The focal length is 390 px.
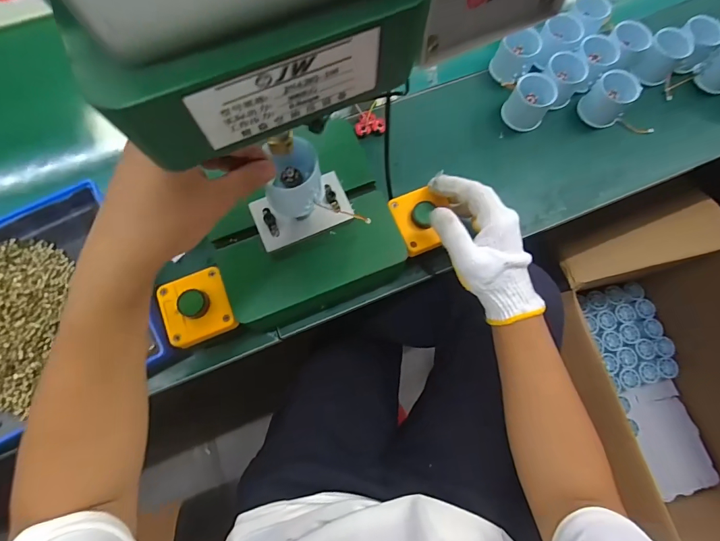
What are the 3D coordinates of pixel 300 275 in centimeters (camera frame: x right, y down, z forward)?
(-6.3, 0.6, 42.0)

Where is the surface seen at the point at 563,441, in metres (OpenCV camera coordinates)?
(0.214, 0.180, 0.413)

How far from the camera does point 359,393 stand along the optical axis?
58.9cm

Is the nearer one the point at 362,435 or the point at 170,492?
the point at 362,435

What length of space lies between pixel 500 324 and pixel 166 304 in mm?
351

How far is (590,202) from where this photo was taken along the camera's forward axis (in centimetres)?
50.4

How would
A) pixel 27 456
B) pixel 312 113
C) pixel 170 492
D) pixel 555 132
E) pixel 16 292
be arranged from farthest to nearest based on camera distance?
pixel 170 492 → pixel 555 132 → pixel 16 292 → pixel 27 456 → pixel 312 113

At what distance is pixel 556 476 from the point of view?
41.2cm

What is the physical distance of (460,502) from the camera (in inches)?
19.15

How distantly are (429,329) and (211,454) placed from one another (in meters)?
0.902

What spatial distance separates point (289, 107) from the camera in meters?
0.163

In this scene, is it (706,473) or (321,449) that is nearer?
(321,449)

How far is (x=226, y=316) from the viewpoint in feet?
1.317

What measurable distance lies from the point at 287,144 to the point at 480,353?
1.192ft

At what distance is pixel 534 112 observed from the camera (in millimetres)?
514

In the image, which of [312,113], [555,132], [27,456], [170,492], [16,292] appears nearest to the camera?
[312,113]

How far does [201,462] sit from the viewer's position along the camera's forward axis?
111.0 cm

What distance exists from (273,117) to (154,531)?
0.962m

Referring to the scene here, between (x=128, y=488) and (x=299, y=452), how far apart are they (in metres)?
0.250

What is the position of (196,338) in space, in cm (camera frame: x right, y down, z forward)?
(-16.6, 6.8, 40.0)

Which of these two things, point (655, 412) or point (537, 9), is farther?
point (655, 412)

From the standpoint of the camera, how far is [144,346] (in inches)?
11.99

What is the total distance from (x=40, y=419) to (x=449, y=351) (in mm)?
421
